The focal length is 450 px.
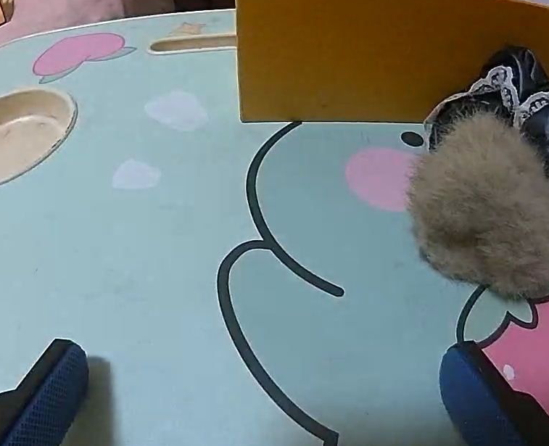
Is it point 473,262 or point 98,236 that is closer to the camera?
point 473,262

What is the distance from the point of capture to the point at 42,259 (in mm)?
137

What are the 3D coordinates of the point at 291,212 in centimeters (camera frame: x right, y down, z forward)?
(0.6, -0.3, 15.3)

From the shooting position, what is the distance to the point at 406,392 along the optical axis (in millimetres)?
110

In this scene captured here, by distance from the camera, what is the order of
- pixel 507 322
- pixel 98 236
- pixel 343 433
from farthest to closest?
pixel 98 236 → pixel 507 322 → pixel 343 433

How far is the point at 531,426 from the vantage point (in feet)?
0.232

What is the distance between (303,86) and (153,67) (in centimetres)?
9.2

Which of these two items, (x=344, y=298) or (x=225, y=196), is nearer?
(x=344, y=298)

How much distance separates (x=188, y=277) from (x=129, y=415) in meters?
0.046

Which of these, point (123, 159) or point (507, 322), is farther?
point (123, 159)

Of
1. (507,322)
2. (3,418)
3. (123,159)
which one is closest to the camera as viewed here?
(3,418)

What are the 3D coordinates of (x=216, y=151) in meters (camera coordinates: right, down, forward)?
(-0.023, -0.028, 0.174)

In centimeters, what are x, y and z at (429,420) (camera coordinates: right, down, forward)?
(4.1, 5.2, 10.5)

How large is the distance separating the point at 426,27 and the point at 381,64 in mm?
24

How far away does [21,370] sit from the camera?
0.361ft

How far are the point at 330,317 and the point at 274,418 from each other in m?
0.034

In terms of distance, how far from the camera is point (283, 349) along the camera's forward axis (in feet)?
0.391

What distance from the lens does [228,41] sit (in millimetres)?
238

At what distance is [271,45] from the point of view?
0.157 m

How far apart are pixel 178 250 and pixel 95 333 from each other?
38mm

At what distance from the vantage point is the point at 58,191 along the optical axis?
158 mm

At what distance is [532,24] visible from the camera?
146 millimetres

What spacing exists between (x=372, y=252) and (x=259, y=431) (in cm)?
6.7
